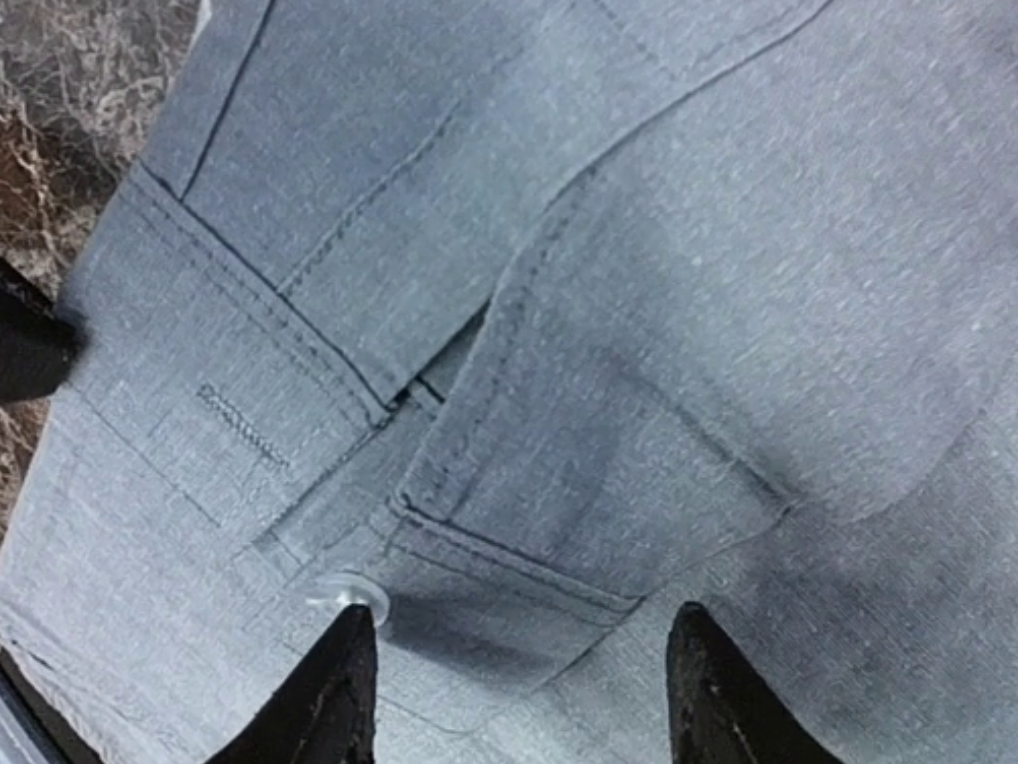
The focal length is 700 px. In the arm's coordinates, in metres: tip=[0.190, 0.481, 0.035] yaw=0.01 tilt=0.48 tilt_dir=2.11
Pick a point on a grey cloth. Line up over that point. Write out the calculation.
Grey cloth: pixel (775, 108)
Where the gripper would land: (539, 605)
Error right in the image ≈ 0.035 m
Error up in the image ≈ 0.076 m
Image right, in the arm's axes = (cos(yaw), sin(yaw)) = (cos(0.01), sin(0.01)) = (1.000, 0.010)
Image up, in the arm's axes = (-sin(yaw), cos(yaw)) = (-0.010, 1.000)
Move = error right * image right + error up * image up = 0.035 * (1.000, 0.010) + 0.076 * (-0.010, 1.000) = (0.034, 0.076) m
New position = tip + move = (0.190, 0.481) + (0.034, 0.076) = (0.224, 0.557) m
Length of the move = sqrt(0.034^2 + 0.076^2) = 0.083 m
Lined up to begin with (within 0.02 m)? 0.083 >= 0.02, so no
